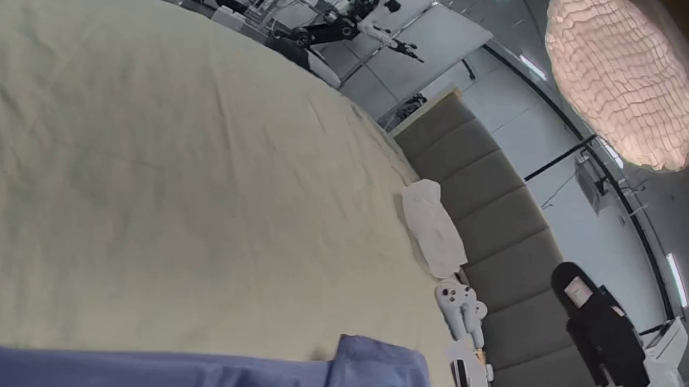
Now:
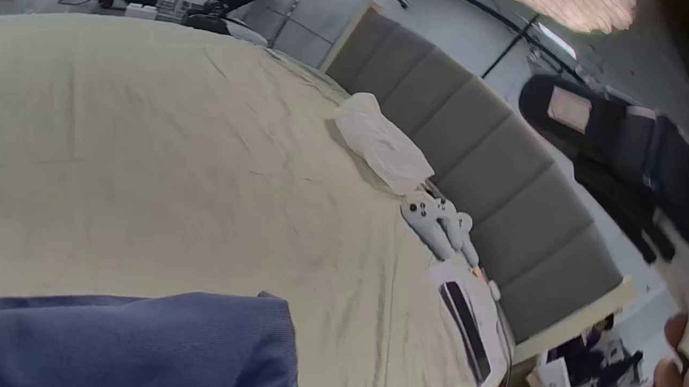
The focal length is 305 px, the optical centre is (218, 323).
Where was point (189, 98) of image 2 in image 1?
[305, 152]
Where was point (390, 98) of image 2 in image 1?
[446, 182]
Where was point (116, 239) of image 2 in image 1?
[270, 276]
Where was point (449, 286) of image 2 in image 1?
[458, 363]
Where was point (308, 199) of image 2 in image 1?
[379, 272]
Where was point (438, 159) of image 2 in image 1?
[473, 250]
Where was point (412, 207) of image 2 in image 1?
[445, 292]
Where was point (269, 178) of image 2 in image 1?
[357, 248]
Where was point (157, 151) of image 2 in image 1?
[290, 203]
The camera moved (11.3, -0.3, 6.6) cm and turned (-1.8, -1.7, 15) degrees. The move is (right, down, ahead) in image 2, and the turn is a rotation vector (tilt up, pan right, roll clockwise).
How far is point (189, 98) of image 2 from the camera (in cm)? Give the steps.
Same point in image 1: (305, 152)
Lens distortion: too large to triangulate
Estimated depth ≈ 34.3 cm
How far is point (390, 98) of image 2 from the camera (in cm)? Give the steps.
Same point in image 1: (446, 182)
Lens distortion: too large to triangulate
Estimated depth ≈ 67.6 cm
